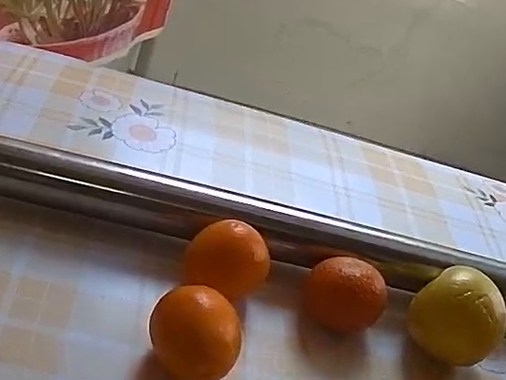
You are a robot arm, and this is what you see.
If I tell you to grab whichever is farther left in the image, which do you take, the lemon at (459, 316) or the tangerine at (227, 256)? the tangerine
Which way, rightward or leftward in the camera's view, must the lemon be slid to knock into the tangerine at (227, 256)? leftward
